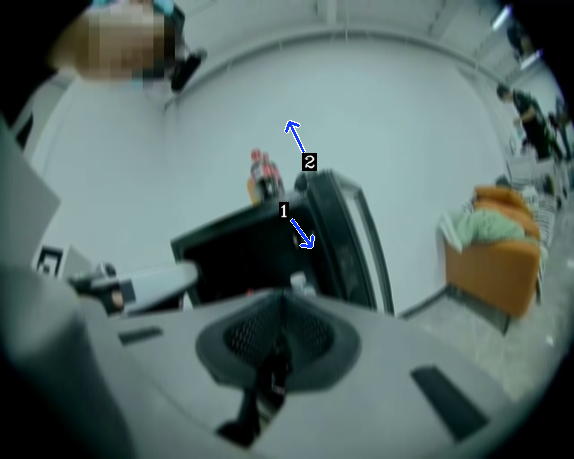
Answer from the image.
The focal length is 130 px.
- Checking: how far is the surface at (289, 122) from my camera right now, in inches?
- about 32.4 inches
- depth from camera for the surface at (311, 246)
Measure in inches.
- about 12.2 inches
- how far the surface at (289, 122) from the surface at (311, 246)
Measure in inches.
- about 36.9 inches
